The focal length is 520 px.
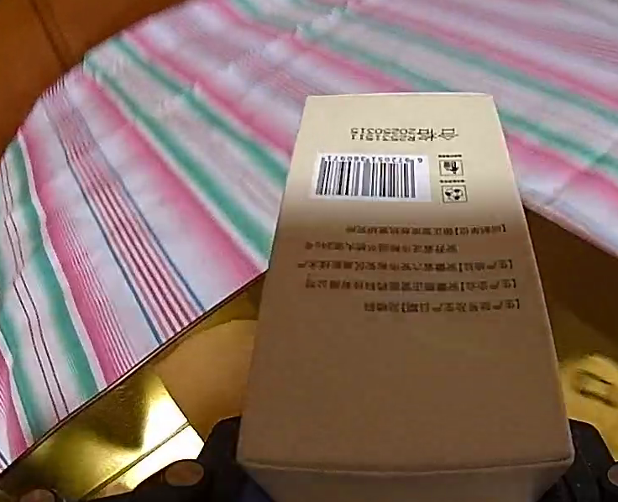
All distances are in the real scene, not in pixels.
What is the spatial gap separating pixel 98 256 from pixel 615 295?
314 mm

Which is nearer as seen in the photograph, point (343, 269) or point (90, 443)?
point (343, 269)

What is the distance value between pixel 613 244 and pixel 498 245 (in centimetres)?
18.3

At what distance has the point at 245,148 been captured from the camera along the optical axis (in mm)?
375

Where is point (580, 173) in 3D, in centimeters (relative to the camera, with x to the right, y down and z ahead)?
(15.5, -4.5, 26.6)

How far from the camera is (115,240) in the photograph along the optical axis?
1.140 ft

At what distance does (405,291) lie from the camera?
8.7 cm

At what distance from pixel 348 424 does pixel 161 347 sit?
5.98 inches

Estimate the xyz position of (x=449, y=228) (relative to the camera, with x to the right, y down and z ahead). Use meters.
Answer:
(0.026, -0.004, 0.094)

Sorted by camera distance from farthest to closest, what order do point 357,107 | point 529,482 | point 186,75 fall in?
point 186,75
point 357,107
point 529,482

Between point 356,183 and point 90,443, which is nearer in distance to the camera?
point 356,183

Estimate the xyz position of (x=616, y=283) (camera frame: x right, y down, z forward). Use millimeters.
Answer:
(117, 13, 173)

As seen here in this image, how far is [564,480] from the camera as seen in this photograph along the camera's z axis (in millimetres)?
72

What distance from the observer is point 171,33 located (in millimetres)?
562

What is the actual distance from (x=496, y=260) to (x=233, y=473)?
59 millimetres

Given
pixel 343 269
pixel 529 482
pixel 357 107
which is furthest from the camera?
pixel 357 107

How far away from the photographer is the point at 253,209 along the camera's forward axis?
0.327 meters

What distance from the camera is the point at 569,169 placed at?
27.0 centimetres

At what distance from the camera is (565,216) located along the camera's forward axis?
0.825ft

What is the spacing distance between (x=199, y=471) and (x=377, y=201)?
0.196 feet

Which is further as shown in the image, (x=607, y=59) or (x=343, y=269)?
(x=607, y=59)

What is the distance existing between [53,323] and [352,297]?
0.290 metres

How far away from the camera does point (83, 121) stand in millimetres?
492
